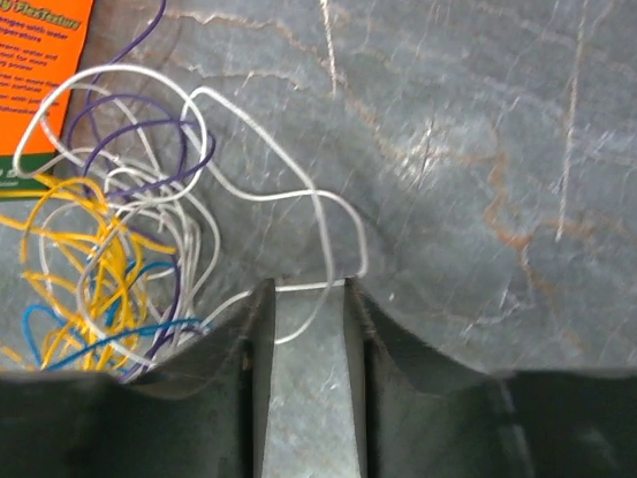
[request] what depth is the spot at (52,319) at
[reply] 26.4 centimeters from the camera.
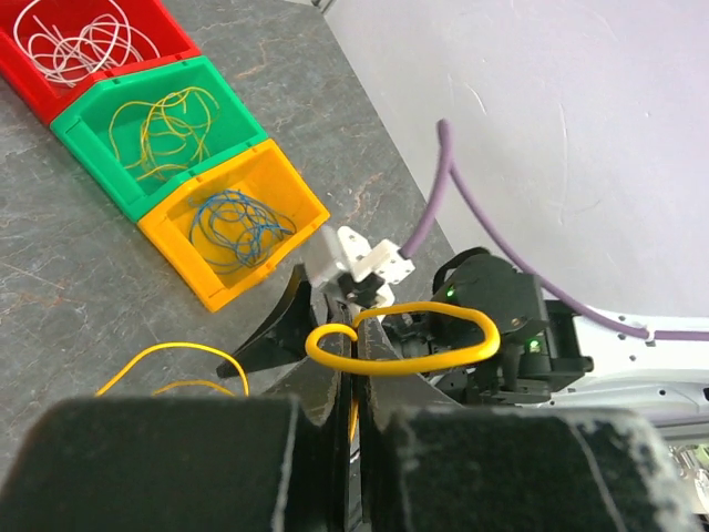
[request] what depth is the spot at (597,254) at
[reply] 72.4 centimeters from the camera.
